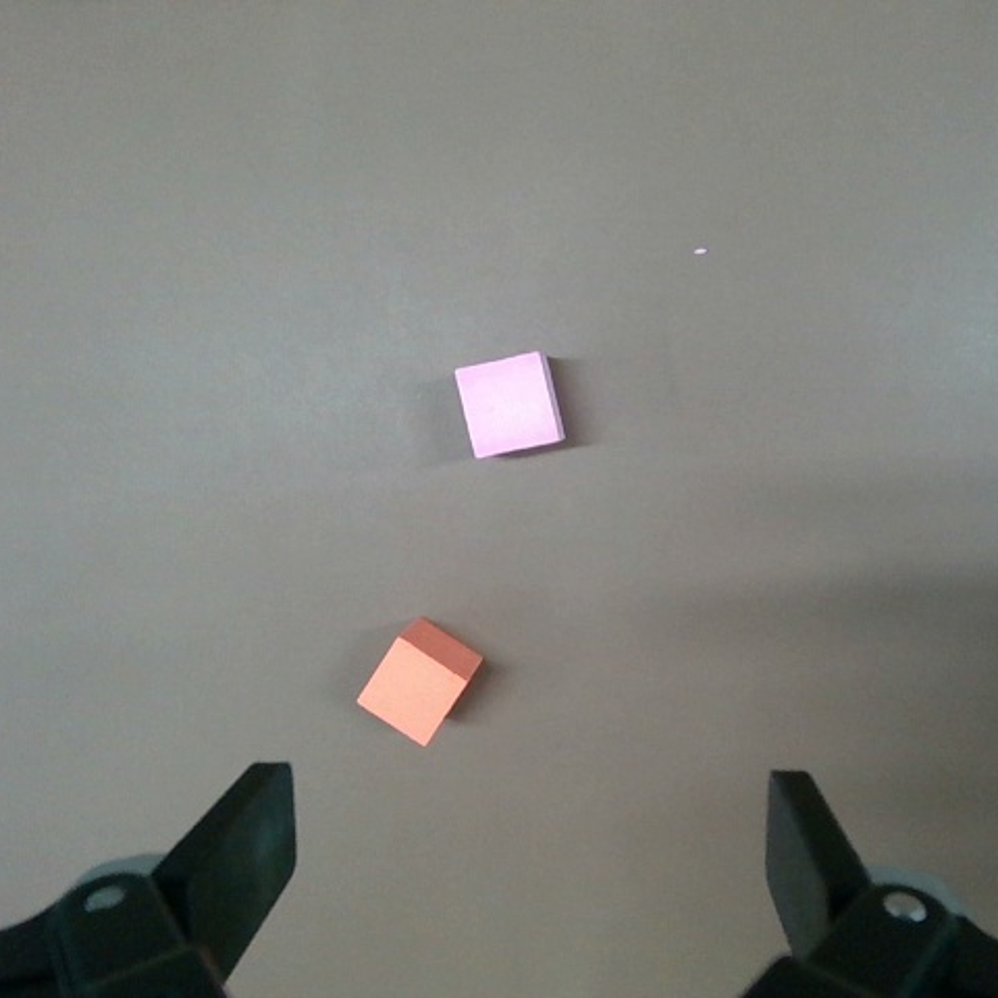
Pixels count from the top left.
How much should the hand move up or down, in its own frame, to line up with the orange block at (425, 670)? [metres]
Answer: 0.089 metres down
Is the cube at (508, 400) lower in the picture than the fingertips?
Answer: no
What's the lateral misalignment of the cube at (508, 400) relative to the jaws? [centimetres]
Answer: 4.1 centimetres left
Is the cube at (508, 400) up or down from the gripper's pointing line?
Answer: up
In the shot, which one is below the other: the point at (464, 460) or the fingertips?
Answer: the fingertips
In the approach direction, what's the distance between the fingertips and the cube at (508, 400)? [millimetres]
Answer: 397 millimetres
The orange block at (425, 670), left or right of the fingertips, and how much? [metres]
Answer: 0.102 metres left
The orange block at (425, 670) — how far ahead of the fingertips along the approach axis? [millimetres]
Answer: 402 millimetres
